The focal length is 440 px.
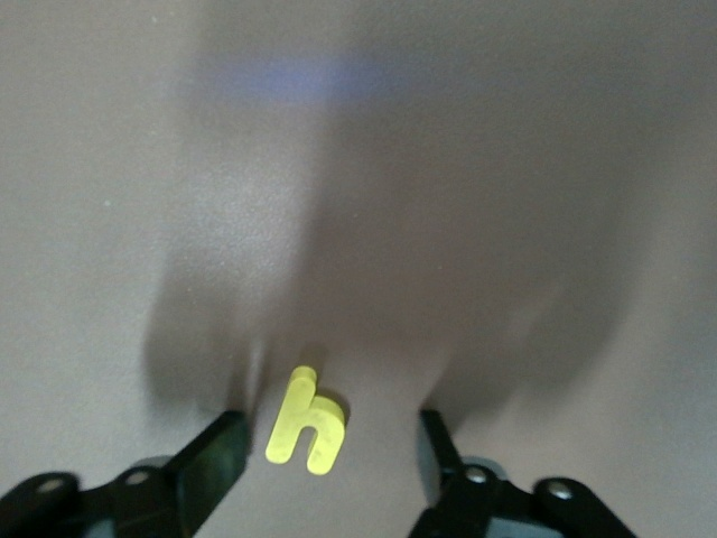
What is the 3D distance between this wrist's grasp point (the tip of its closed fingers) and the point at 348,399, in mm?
24

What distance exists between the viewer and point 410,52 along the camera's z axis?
0.390 ft

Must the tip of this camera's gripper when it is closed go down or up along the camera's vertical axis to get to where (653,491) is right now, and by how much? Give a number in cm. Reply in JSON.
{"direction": "down", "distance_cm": 2.3}

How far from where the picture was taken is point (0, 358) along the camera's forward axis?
0.140 m

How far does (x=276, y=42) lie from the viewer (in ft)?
0.385

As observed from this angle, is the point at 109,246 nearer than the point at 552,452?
Yes

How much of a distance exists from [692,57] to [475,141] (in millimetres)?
64

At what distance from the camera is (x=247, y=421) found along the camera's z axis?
149 millimetres

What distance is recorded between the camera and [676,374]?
0.487ft

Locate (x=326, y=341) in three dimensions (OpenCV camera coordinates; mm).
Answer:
(-11, 23, 141)

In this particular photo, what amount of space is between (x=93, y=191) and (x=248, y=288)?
0.053 meters

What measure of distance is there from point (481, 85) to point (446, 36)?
0.016m

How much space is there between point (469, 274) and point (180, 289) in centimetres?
9.1

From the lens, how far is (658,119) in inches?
4.94

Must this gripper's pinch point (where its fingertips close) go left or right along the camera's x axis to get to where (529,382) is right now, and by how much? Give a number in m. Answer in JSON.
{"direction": "right", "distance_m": 0.068}

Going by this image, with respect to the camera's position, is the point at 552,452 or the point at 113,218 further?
the point at 552,452

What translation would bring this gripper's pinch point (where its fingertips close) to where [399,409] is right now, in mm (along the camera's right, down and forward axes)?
(24, -12, -15)

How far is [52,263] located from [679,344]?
0.672 feet

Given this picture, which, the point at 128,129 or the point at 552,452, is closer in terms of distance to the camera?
the point at 128,129

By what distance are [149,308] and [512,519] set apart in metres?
0.118

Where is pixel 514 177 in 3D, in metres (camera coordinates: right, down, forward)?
(0.046, -0.028, 0.129)

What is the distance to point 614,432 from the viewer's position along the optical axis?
0.154 metres

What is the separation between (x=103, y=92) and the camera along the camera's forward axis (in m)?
0.119

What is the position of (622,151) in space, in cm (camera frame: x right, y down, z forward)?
(7.7, -3.5, 12.8)

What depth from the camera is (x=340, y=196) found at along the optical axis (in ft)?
0.423
